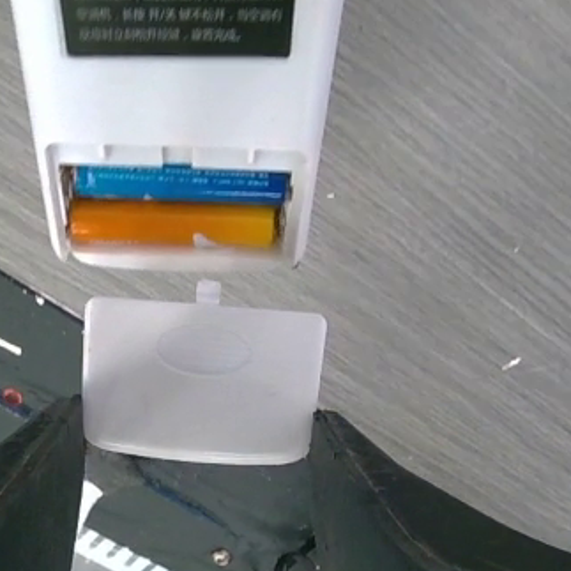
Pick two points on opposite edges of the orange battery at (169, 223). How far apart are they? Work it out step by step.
True span ≈ 4.2 cm
Edges: (69, 220), (276, 227)
Apparent span = sqrt((276 - 69)^2 + (227 - 220)^2) = 207 px
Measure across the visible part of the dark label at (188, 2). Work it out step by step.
True span ≈ 3.6 cm
Edges: (60, 1), (293, 3)
Apparent span = sqrt((293 - 60)^2 + (3 - 1)^2) = 233 px
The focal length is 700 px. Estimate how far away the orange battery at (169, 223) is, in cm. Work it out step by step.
Distance from the camera = focal length * true span / apparent span = 700 * 4.2 / 207 = 14.2 cm
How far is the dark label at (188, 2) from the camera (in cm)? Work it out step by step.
Distance from the camera = focal length * true span / apparent span = 700 * 3.6 / 233 = 10.8 cm
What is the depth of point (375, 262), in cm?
27.5
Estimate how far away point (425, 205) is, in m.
0.261
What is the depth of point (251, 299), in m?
0.288
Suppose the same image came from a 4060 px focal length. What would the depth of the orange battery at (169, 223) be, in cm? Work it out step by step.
Distance from the camera = focal length * true span / apparent span = 4060 * 4.2 / 207 = 82.4 cm
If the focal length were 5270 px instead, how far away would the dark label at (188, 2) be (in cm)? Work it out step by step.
Distance from the camera = focal length * true span / apparent span = 5270 * 3.6 / 233 = 81.4 cm
